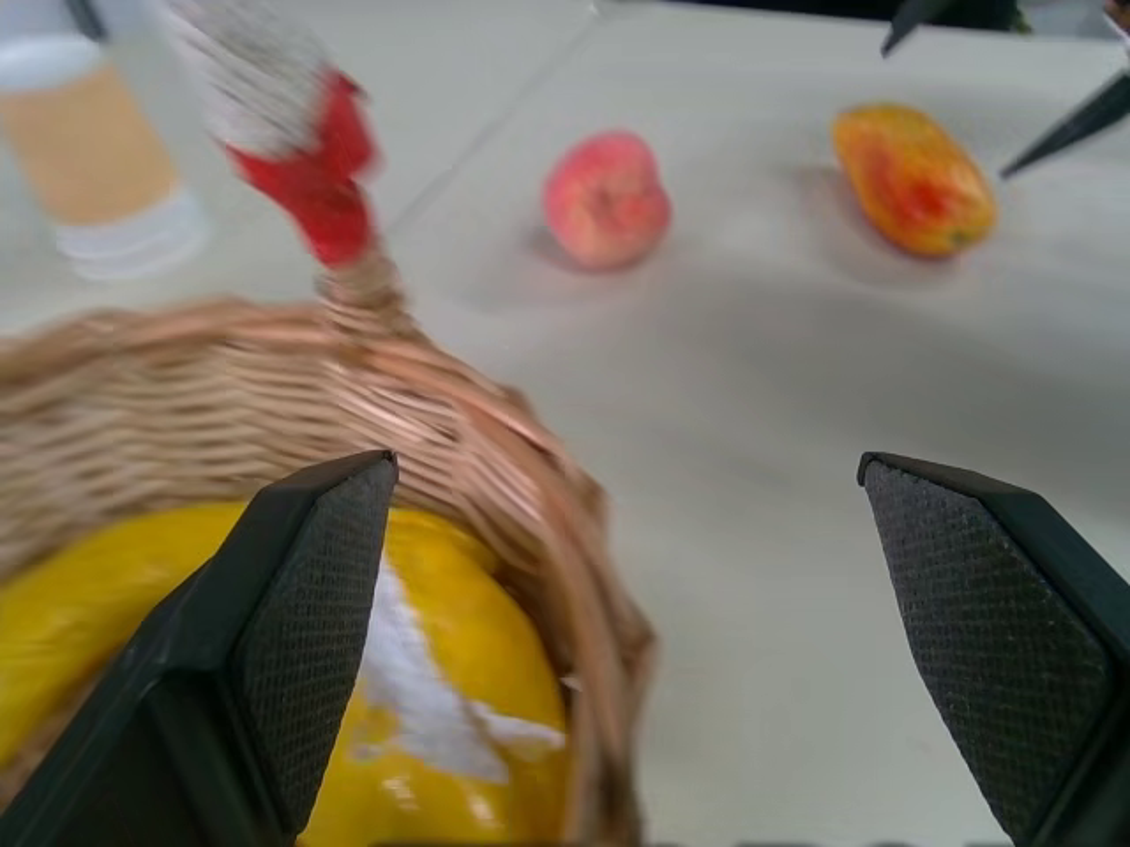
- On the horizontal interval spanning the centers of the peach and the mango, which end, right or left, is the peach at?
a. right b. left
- b
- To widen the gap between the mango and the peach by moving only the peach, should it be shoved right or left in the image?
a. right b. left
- b
